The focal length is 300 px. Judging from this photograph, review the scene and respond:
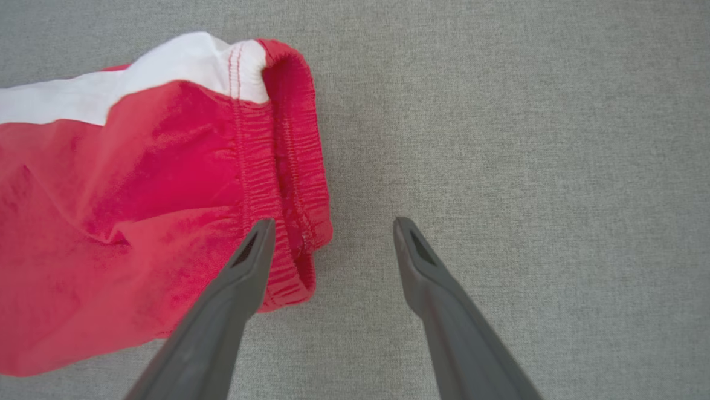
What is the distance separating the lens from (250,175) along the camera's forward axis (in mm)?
125

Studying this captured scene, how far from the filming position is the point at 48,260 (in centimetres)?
14.1

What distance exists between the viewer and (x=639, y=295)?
0.158 metres

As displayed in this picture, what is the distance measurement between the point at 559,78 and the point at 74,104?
279 mm

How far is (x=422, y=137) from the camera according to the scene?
167 mm

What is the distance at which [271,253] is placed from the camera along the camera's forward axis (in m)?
0.098

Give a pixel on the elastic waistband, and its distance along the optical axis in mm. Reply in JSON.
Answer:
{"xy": [287, 160], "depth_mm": 131}

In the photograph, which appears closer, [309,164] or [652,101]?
[309,164]

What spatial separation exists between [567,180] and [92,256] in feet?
0.824

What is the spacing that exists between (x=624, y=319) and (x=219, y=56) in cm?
23.5

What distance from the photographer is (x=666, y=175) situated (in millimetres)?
164

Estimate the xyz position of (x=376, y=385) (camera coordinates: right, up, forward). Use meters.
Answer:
(0.011, -0.098, 0.157)

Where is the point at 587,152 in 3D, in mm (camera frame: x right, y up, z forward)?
(128, 26, 165)

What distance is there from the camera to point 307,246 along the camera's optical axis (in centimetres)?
13.5

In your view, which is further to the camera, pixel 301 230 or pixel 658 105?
pixel 658 105

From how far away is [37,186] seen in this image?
148 mm

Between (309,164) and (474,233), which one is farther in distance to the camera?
(474,233)
